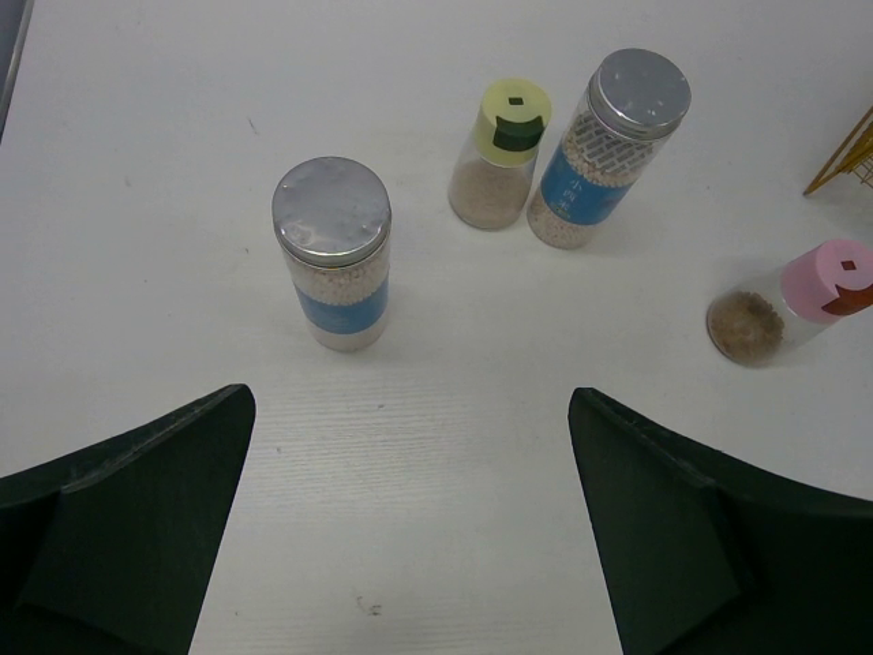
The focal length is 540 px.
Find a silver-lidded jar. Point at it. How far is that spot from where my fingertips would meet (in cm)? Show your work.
Where the fingertips would meet: pixel (410, 397), depth ≈ 14.9 cm
Silver-lidded jar: pixel (332, 208), depth ≈ 25.3 cm
Ahead = object depth − fingertip depth = 25.3 − 14.9 = 10.4 cm
Right of the fingertips ≈ -4.1 cm
Down from the fingertips ≈ -7.8 cm
Straight-line distance = √(ahead² + right² + down²) = √(10.4² + (-4.1)² + (-7.8)²) = 13.6 cm
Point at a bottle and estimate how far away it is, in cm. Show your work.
Location: (778, 310)
Opposite edges: (779, 269), (812, 336)
Size in the image = √((812 − 779)² + (336 − 269)²) = 75 px
Physical size ≈ 5.0 cm
Distance = focal length × physical size / size in the image = 540 × 5.0 / 75 = 36.0 cm
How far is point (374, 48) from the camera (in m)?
0.480
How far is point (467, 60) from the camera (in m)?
0.485
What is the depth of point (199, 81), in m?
0.451
